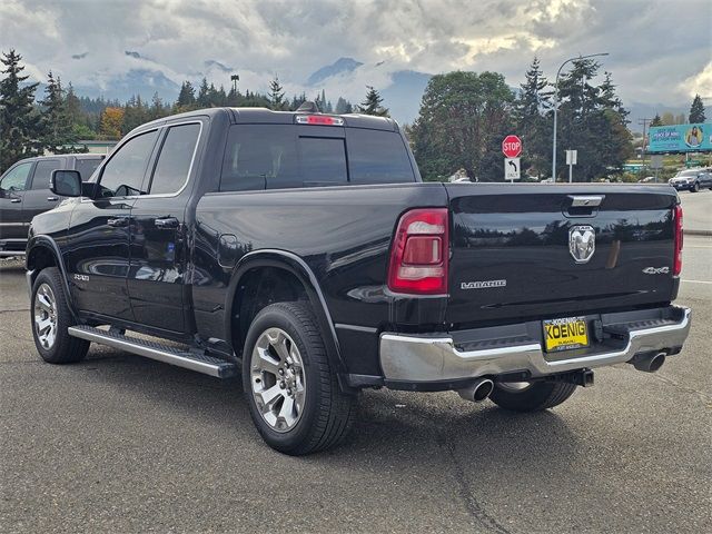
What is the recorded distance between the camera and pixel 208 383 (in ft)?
19.0

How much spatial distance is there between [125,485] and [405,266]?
1.74 m

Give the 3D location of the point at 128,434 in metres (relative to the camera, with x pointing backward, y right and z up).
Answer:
(-4.51, -1.35, -0.99)

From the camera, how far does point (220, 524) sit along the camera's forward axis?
3.30 m

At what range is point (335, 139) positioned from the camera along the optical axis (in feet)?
18.2

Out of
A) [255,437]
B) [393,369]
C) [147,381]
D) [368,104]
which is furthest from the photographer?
[368,104]

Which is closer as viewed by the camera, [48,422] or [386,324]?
[386,324]

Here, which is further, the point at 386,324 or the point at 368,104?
the point at 368,104

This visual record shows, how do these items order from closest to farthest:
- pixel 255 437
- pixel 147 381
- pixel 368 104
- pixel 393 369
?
pixel 393 369, pixel 255 437, pixel 147 381, pixel 368 104

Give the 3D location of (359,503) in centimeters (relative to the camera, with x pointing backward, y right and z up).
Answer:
(-353, 2, -110)

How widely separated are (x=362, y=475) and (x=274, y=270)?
123cm

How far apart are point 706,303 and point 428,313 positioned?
6997 millimetres

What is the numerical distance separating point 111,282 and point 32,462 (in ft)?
5.87

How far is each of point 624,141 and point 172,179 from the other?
74.7m

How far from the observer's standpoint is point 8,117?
143 feet

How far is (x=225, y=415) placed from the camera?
4.90 meters

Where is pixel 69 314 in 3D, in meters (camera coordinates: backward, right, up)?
(-6.21, -2.34, -0.39)

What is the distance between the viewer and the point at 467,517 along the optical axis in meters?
3.38

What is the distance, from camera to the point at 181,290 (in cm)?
486

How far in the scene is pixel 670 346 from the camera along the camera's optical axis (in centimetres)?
425

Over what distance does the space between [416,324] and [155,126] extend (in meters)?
3.13

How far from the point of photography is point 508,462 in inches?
161

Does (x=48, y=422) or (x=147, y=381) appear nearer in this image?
(x=48, y=422)
